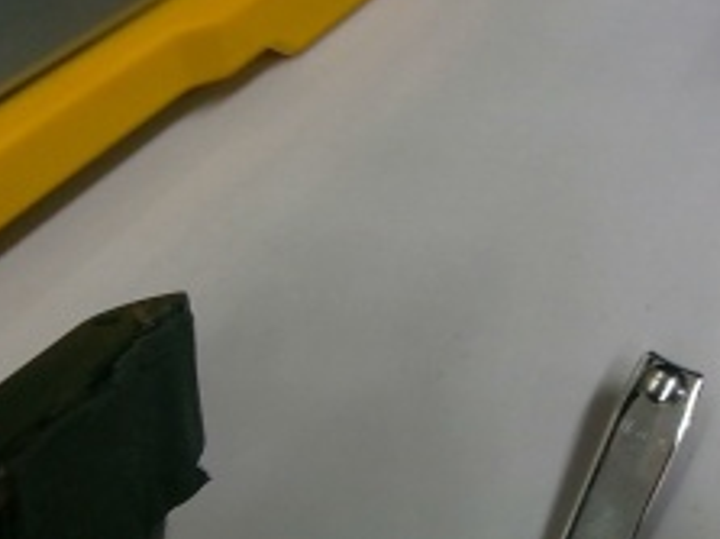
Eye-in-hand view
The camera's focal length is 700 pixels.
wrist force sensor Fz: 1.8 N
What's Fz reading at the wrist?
1.8 N
Give an estimate of the distance between the small silver nail clipper at <608, 524> and the point at <669, 124>. Measure in cm. Roughly is fine. Digits only.
11
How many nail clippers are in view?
There is one nail clipper.
Am I right that the point at <669, 124> is closer to the camera than the small silver nail clipper at <608, 524>, or not? True or false?
false
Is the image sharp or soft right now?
It's soft and a bit blurry, with dim lighting.
Which is closer to the camera if you compare the spot at <640, 527> and the spot at <156, 272>?
spot at <640, 527>
Quick one: depth of the spot at <447, 233>? Measure in cm. Roughly is fine. Digits only.
15
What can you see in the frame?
A silver nail clipper, a dark green-black piece with a ragged edge, and part of a yellow-edged object, all on a pale surface.
